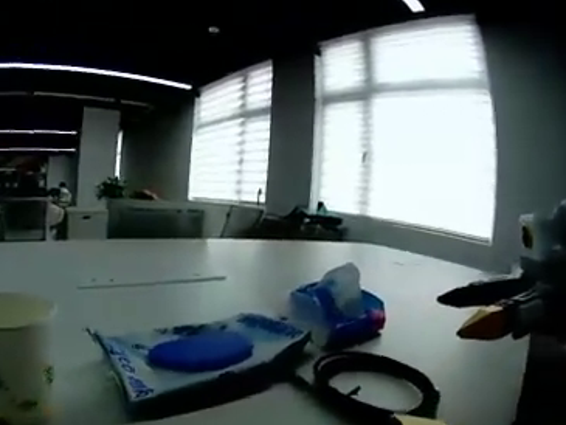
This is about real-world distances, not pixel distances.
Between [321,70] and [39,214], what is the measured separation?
3.189 meters

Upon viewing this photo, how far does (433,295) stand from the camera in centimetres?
76.0

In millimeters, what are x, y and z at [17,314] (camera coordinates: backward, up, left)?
(-160, -64, 177)

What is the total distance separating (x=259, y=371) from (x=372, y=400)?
0.366 feet

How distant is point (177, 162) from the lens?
5.209 m

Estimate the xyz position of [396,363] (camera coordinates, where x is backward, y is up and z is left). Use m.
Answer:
(-0.323, -0.157, -0.134)

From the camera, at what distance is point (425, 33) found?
2396 mm

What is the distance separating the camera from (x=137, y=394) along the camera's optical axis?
19.1 cm

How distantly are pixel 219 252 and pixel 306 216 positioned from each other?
1854 mm

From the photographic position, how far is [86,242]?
93.5 centimetres

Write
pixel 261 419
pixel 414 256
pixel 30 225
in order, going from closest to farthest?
pixel 261 419
pixel 414 256
pixel 30 225

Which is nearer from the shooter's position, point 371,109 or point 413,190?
point 413,190

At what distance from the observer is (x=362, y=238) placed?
2.750 m

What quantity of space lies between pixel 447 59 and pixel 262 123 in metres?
2.319

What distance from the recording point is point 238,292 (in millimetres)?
581

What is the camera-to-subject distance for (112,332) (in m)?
0.322

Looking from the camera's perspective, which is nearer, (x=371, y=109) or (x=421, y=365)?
(x=421, y=365)

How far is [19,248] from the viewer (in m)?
0.726

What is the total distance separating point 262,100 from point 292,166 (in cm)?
109.2

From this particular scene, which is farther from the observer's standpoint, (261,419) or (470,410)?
(470,410)

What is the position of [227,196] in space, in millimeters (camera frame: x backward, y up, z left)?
(-4282, 216, 726)

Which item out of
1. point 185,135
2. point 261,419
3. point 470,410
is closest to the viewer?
point 261,419

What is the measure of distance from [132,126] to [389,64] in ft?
15.969
